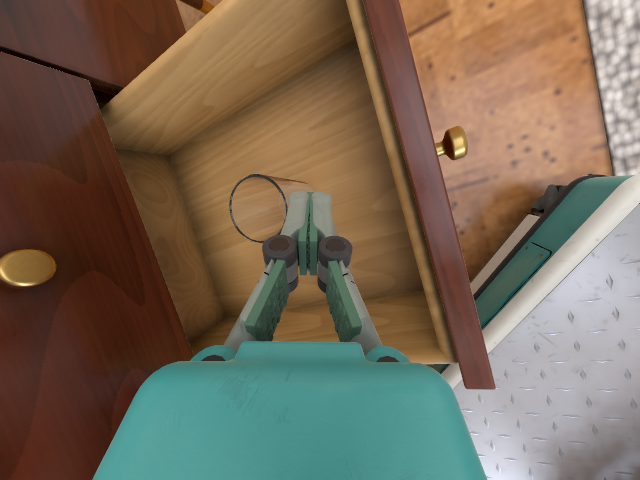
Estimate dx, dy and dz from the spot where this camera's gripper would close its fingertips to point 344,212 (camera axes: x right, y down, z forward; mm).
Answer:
(38, -26, 179)

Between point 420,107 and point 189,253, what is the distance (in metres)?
0.39

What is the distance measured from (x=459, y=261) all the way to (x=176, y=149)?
44.2 centimetres

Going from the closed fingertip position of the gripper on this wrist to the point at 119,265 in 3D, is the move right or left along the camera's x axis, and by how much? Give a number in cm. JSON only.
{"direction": "left", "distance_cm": 18.3}

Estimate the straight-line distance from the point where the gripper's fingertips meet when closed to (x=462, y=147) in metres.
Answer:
0.14

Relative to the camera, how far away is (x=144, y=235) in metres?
0.25

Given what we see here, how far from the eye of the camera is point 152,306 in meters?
0.24

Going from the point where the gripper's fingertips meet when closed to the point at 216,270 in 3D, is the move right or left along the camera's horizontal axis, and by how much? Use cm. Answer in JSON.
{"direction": "left", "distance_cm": 17.9}

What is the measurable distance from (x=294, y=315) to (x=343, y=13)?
35.3cm

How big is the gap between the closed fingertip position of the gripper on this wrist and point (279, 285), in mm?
54

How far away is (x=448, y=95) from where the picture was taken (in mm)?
483

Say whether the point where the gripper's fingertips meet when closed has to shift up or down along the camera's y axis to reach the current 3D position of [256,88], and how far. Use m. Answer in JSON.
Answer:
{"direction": "up", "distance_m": 0.181}

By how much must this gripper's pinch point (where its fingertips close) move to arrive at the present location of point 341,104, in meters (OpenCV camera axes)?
(0.032, -0.155, 0.153)

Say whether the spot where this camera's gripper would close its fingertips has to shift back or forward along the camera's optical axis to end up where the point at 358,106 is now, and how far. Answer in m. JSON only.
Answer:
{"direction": "forward", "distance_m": 0.146}

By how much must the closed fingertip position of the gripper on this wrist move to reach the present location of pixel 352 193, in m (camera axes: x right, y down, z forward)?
(0.048, -0.050, 0.170)

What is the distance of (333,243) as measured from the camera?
4.03 inches

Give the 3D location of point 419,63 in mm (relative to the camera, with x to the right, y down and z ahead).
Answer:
(206, -366, 490)

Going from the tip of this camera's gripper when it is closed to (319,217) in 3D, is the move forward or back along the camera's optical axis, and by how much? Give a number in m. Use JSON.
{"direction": "back", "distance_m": 0.018}

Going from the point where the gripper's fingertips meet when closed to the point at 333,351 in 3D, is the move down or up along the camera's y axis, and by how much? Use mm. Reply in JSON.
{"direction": "down", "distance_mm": 39}

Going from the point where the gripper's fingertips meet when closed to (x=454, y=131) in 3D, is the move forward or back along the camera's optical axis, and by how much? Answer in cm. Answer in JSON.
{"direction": "forward", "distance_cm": 5.2}
